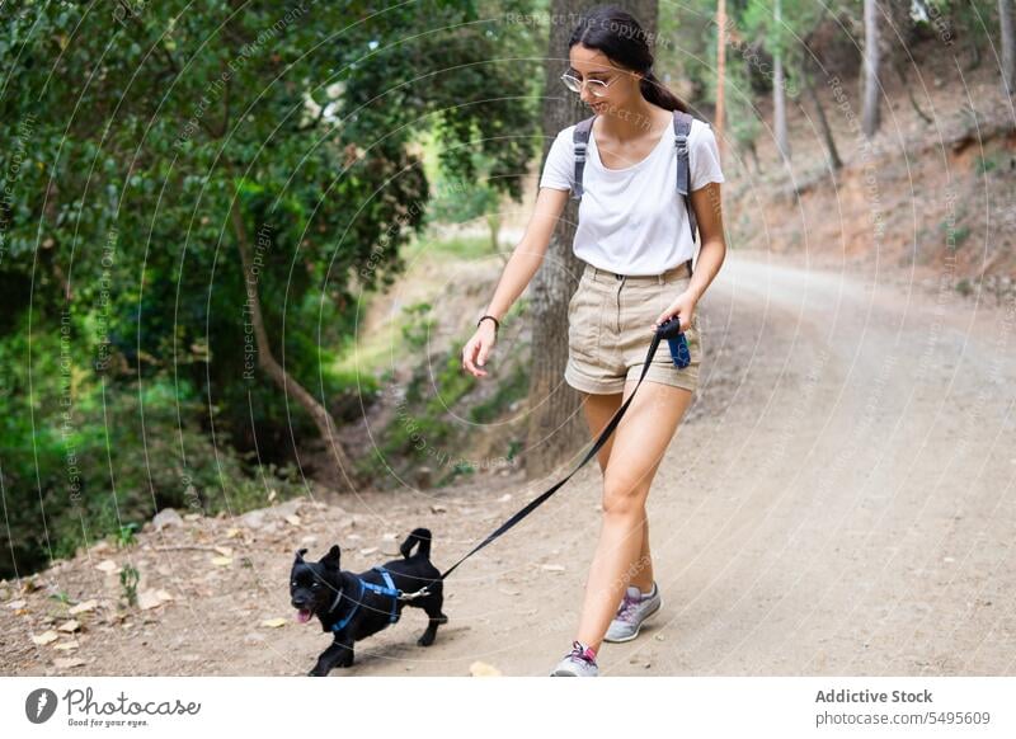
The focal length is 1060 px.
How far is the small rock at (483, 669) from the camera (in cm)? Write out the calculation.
Edge pixels: (468, 671), (501, 671)
Physical size ≈ 12.6 cm
Size in the image = 501 − 468 = 33 px
Depth = focal length × physical size / size in the image = 1060 × 12.6 / 33 = 404.7 cm
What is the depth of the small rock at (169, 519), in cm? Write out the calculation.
Edge pixels: (151, 523), (181, 515)
Physical size ≈ 18.7 cm
Size in the image = √((181 − 151)² + (523 − 515)²) = 31 px
Depth = focal length × physical size / size in the image = 1060 × 18.7 / 31 = 639.4 cm
